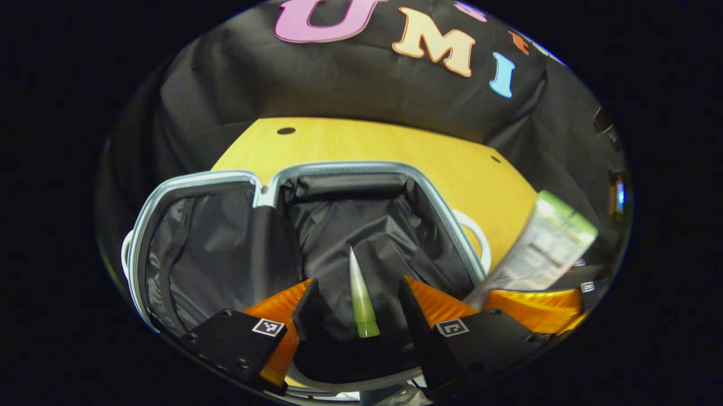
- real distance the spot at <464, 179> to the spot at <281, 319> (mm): 514
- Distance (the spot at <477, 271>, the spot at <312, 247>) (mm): 205
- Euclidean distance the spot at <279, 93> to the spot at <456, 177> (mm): 602
